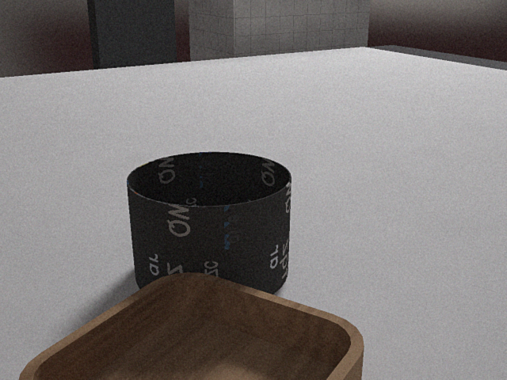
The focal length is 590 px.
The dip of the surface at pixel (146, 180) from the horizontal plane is 90 deg.
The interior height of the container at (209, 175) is 6.3 cm.
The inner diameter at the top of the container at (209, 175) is 9.8 cm.
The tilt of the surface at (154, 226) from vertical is 0 deg.
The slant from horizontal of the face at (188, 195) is 89 deg.
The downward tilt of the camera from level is 21 deg.
